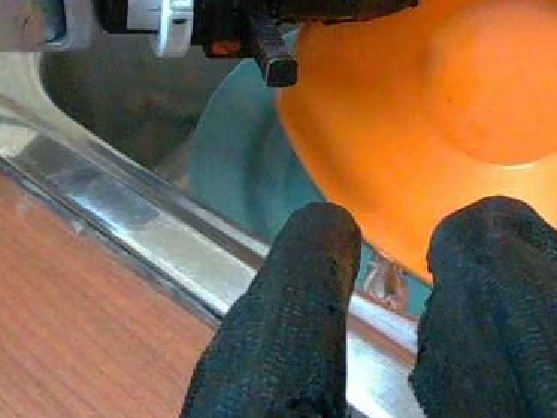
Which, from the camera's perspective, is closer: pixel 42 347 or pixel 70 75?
pixel 42 347

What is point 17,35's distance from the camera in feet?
0.71

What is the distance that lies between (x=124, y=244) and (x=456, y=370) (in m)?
0.15

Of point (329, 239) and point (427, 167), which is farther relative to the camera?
point (427, 167)

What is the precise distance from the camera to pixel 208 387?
2.60 inches

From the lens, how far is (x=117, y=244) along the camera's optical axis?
0.676ft

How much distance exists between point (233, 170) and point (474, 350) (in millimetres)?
270

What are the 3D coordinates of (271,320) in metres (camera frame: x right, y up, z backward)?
(-0.001, -0.013, -0.070)

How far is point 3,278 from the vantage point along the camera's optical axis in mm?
202

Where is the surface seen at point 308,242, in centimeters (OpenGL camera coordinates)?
(0.5, -0.5, -8.7)

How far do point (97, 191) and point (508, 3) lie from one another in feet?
0.65

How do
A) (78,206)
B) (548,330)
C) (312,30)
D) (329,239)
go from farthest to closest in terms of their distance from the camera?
(312,30) > (78,206) > (329,239) > (548,330)

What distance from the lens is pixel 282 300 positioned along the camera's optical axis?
72 millimetres

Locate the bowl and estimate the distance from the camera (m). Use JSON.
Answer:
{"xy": [527, 67], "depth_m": 0.274}

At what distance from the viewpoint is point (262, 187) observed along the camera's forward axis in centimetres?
32.9

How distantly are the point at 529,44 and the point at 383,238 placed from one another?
0.385ft

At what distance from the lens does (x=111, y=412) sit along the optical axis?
0.546 ft

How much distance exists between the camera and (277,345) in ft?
0.22
